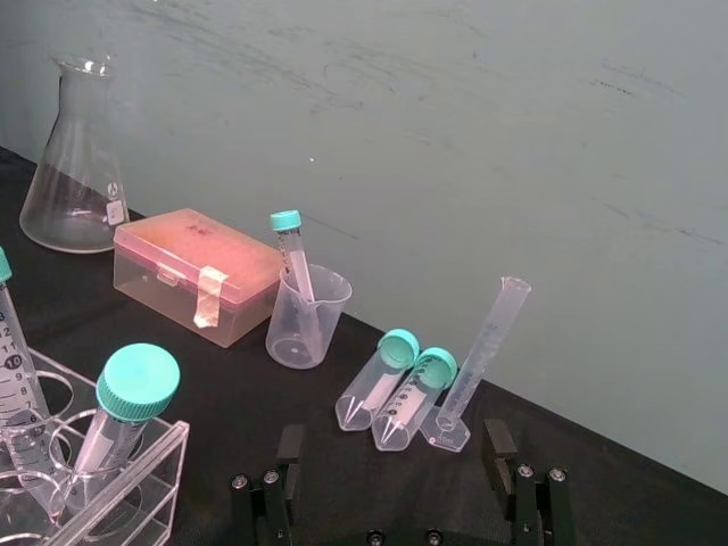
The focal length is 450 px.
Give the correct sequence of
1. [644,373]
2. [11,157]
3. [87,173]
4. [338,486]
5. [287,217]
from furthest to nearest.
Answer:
[644,373]
[11,157]
[87,173]
[287,217]
[338,486]

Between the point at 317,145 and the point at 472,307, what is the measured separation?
34.8 cm

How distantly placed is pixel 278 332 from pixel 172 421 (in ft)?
0.33

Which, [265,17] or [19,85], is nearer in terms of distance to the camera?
[265,17]

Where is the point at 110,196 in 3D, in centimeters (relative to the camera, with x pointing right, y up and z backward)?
(-22.9, 7.5, -39.6)

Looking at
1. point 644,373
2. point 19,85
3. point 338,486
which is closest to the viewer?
point 338,486

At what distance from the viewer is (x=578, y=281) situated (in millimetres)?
627

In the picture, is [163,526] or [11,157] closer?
[163,526]

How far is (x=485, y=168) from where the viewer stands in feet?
2.04

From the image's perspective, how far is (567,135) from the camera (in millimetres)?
575

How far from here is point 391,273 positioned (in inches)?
28.46

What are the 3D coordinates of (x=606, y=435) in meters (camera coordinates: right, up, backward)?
(0.369, -0.240, -0.687)

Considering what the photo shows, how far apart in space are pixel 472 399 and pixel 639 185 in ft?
1.25

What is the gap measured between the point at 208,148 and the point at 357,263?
32.5 cm

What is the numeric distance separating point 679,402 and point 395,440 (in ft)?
1.77

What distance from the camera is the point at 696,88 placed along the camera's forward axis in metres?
0.52

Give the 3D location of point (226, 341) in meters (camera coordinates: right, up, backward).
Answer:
(-0.110, -0.048, -0.348)

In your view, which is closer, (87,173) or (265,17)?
(87,173)

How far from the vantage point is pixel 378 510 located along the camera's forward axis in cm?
27.0

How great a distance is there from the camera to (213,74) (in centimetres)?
71.6

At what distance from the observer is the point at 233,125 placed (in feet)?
2.41

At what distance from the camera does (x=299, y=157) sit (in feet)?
2.34

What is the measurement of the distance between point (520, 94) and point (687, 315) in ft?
1.21
